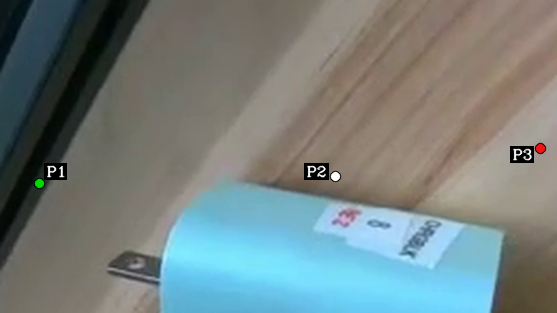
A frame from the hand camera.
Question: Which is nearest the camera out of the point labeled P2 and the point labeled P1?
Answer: The point labeled P2

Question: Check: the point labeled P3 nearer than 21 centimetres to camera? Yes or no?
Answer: Yes

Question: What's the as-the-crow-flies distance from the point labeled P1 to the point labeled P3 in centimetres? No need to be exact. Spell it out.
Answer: Eight centimetres

